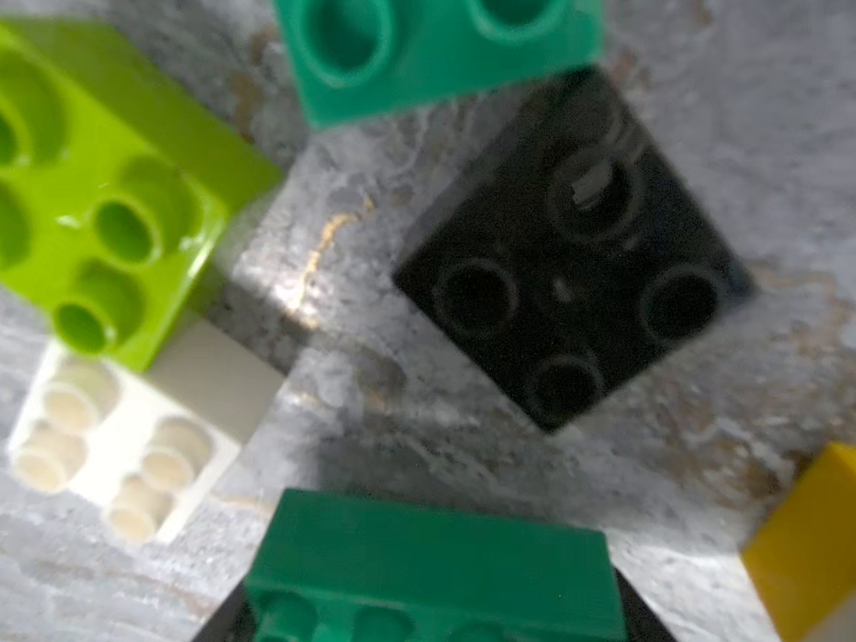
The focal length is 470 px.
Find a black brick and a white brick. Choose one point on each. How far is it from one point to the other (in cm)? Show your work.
Black brick: pixel (575, 254), depth ≈ 5.5 cm
White brick: pixel (132, 442), depth ≈ 7.8 cm
Offset in the image plane ≈ 7.1 cm
Depth offset = 7.8 - 5.5 = 2.3 cm
Straight-line distance = √(offset in the image plane² + depth offset²) = √(7.1² + 2.3²) = 7.5 cm
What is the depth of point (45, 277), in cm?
6.5
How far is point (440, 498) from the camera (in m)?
0.103
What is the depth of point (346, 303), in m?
0.083
